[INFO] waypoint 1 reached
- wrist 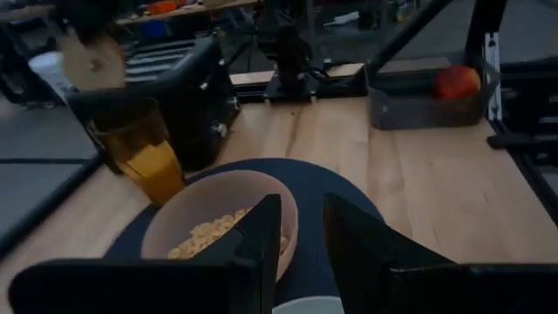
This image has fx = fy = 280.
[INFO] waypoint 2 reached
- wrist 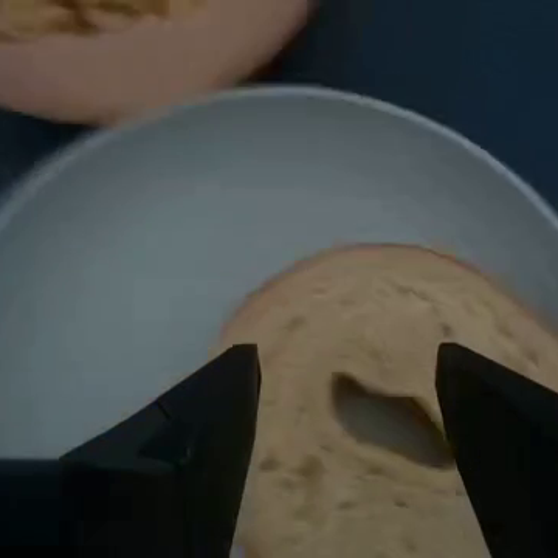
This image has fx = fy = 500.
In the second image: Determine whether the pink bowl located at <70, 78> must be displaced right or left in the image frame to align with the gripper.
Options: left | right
right
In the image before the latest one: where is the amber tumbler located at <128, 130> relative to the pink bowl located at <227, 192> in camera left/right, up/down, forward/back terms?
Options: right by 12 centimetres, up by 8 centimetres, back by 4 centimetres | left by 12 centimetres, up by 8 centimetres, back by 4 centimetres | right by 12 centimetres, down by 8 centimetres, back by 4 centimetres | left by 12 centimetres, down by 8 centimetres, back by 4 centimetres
left by 12 centimetres, up by 8 centimetres, back by 4 centimetres
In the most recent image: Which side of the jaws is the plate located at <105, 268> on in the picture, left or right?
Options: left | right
left
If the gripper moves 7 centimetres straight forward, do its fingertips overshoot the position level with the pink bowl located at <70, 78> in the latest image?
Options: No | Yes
Yes
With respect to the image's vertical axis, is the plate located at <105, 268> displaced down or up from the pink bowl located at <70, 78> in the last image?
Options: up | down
down
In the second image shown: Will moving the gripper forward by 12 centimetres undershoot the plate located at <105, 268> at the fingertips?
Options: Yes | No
No
